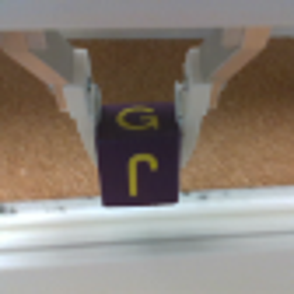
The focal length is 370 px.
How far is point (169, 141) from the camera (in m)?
0.15
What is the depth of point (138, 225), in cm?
24.4
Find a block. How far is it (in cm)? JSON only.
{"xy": [138, 145], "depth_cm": 15.4}
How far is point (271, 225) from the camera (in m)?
0.25
